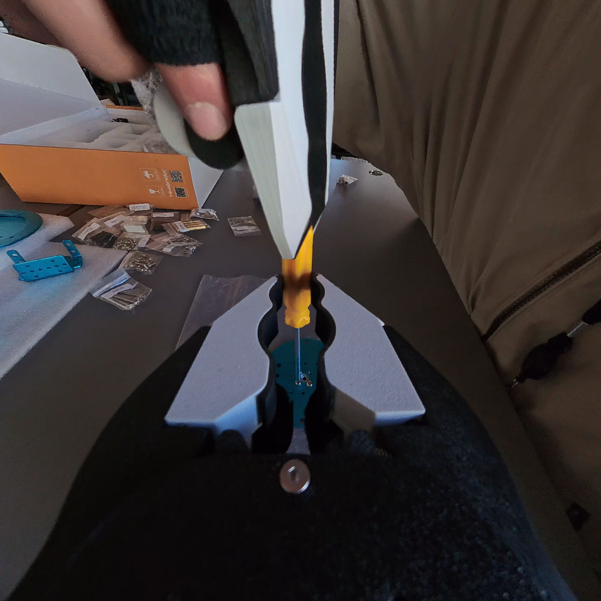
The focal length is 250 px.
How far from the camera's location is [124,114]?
0.584 m

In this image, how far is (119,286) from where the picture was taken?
0.937 feet

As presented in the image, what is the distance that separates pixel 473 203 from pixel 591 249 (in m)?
0.121

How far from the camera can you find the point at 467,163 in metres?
0.287

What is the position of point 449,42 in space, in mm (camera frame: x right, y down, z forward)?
(147, -255, 249)

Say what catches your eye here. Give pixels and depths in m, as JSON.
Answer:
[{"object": "blue bracket", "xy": [45, 265], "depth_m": 0.278}, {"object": "open orange box", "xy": [97, 175], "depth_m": 0.384}, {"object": "round blue perforated disc", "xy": [286, 361], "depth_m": 0.235}, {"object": "yellow-handled screwdriver", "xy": [296, 302], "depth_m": 0.147}]

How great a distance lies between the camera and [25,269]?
27.0 centimetres

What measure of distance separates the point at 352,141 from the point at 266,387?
0.402 meters

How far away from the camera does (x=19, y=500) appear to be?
0.513 ft

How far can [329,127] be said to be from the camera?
0.119m

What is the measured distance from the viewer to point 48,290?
27.5 cm

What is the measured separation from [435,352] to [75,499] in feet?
0.917

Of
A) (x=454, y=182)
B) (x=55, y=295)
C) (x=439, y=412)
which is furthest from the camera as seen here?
(x=454, y=182)

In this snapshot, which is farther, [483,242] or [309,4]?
[483,242]

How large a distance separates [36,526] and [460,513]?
0.762 ft

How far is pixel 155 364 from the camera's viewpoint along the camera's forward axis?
0.227 metres

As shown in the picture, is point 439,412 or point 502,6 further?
point 502,6

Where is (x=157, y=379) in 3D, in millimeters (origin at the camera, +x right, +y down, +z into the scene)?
(-42, 23, 74)
